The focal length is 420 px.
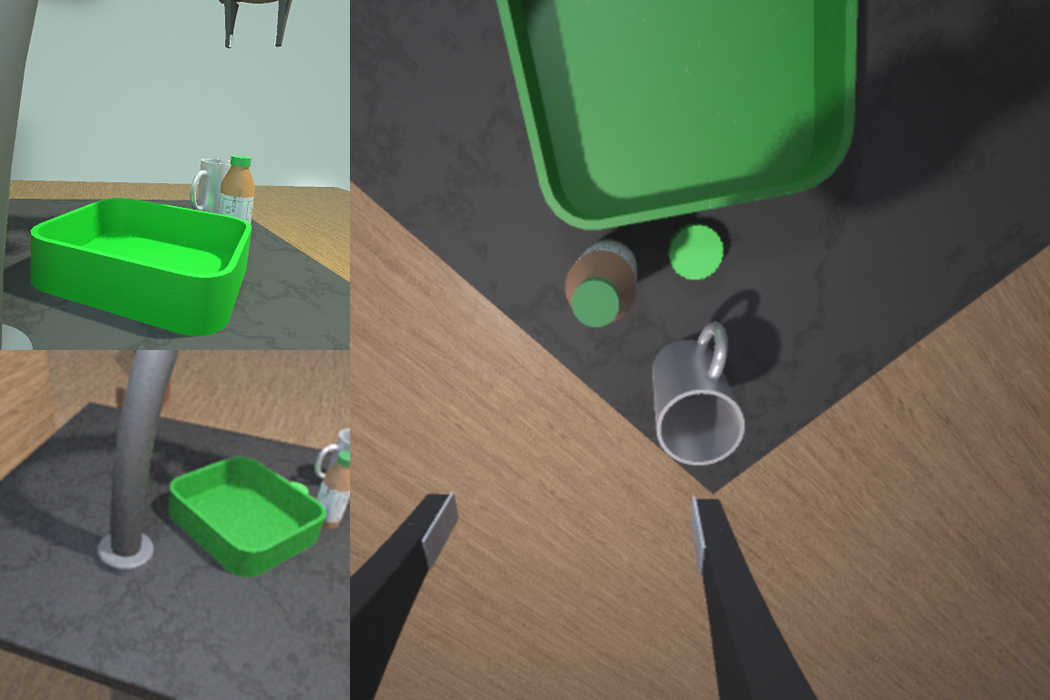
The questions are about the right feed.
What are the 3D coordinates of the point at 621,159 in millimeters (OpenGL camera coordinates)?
(-70, 162, -351)

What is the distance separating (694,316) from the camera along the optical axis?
1.356ft

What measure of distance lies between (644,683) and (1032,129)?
2439 millimetres

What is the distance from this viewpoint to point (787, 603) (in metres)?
1.856

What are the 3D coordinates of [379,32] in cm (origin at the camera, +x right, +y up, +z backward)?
(-25.2, 25.0, -29.3)

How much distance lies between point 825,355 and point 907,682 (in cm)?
243.0

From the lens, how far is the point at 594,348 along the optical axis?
1.344ft

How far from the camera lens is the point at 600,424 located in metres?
1.431

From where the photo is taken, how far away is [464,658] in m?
1.770

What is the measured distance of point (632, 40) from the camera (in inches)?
12.77

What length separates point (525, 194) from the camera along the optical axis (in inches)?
13.78

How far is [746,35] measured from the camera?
1.107 feet

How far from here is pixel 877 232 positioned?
0.411 meters

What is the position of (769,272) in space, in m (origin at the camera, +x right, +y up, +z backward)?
(0.060, 0.072, -0.409)
